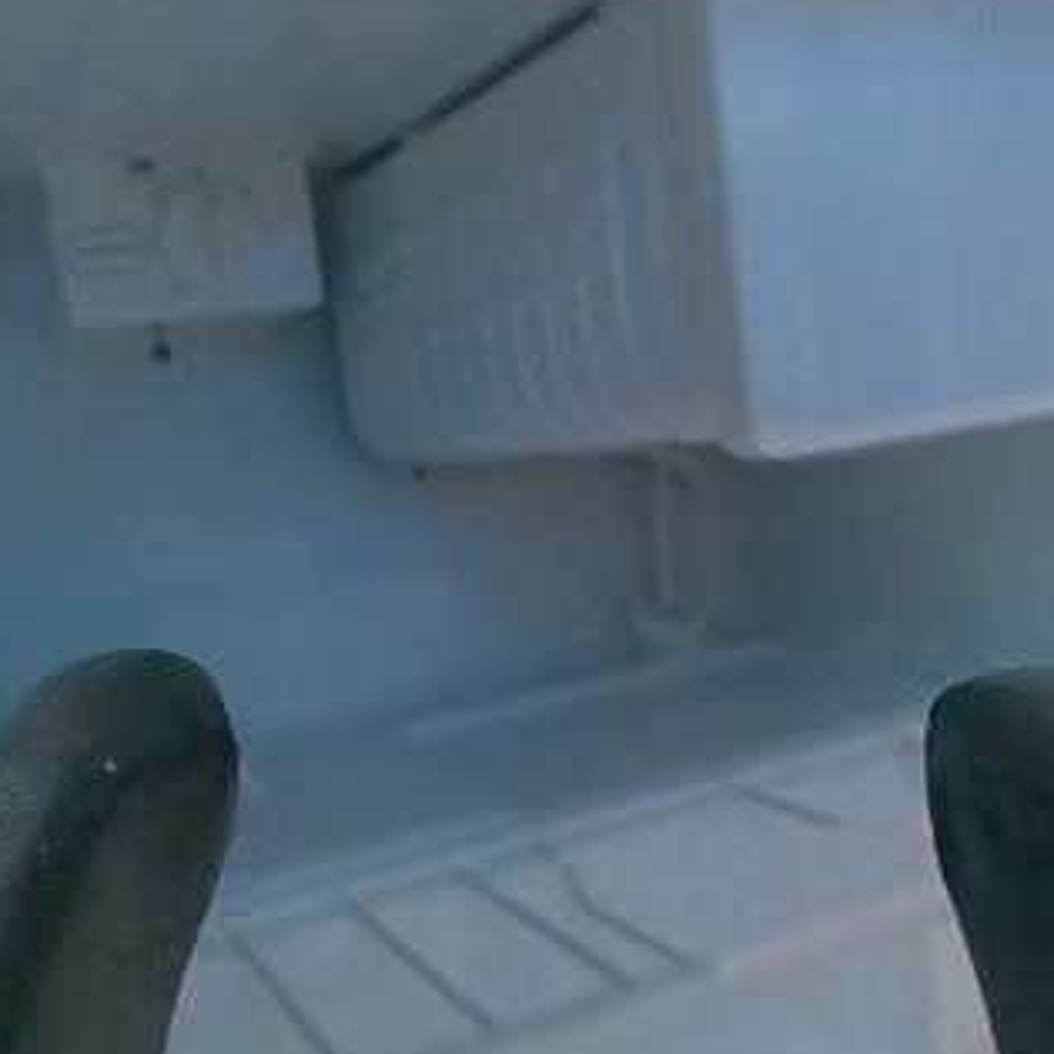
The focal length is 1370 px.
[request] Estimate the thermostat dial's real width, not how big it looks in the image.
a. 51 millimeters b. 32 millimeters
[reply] b
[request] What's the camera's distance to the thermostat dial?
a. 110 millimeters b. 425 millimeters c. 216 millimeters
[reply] b
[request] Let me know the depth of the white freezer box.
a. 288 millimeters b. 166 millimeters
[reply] a
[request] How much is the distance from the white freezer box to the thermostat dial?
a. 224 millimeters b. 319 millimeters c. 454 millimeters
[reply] a
